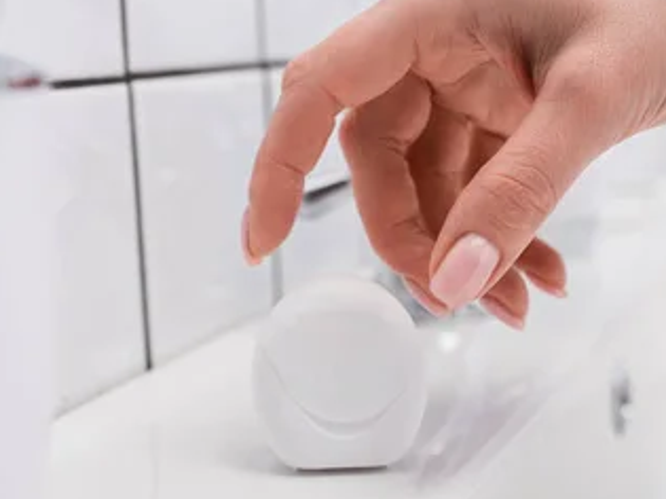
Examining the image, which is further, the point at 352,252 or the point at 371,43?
the point at 352,252

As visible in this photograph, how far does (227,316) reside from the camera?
58 cm

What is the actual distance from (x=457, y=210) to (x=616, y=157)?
21.7 inches

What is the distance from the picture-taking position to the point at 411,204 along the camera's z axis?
0.45 meters

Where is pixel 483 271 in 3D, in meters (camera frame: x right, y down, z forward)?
(0.04, 0.01, 0.31)

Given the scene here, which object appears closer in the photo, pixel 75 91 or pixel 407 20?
pixel 407 20

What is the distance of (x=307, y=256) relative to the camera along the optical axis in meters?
0.65

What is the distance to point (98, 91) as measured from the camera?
0.46 m

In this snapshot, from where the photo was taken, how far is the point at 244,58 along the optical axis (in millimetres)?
583

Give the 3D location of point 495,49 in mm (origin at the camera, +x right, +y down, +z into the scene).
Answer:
(46, -57, 362)

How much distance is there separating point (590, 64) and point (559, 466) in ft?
0.56

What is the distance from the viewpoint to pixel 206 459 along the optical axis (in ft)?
1.32

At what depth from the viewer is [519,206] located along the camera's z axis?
31cm

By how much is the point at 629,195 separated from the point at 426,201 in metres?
0.48

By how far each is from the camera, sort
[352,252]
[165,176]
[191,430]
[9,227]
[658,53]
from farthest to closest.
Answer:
[352,252]
[165,176]
[191,430]
[658,53]
[9,227]

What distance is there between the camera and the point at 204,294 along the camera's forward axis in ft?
1.81

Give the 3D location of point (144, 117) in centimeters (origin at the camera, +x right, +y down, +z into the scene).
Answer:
(-7, -5, 49)

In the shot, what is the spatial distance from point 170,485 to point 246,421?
0.07 meters

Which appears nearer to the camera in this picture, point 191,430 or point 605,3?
point 605,3

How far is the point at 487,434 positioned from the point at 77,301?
0.15m

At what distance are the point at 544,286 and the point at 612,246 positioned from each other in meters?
0.31

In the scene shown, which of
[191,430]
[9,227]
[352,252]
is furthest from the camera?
[352,252]

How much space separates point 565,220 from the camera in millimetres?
673
